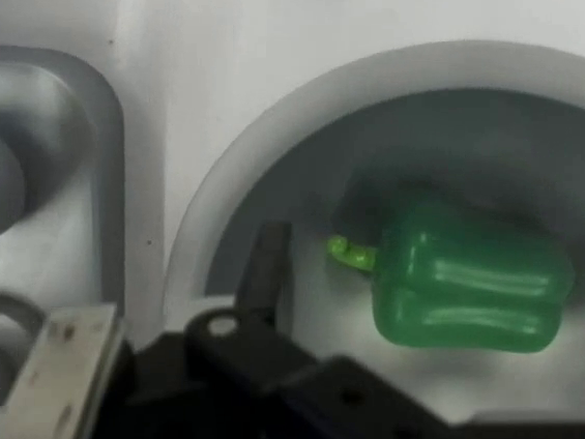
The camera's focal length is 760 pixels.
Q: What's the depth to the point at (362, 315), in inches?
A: The depth of the point at (362, 315) is 8.4 inches.
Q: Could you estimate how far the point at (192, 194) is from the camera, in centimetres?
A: The point at (192, 194) sits 19.8 centimetres from the camera.
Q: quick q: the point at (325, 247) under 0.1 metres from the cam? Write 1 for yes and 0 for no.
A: 0
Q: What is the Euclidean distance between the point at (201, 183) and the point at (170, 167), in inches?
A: The vector from the point at (201, 183) to the point at (170, 167) has a length of 0.4 inches.
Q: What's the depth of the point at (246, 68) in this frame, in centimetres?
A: The range from the camera to the point at (246, 68) is 18.6 centimetres.
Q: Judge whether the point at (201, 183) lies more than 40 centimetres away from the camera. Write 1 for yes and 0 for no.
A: 0
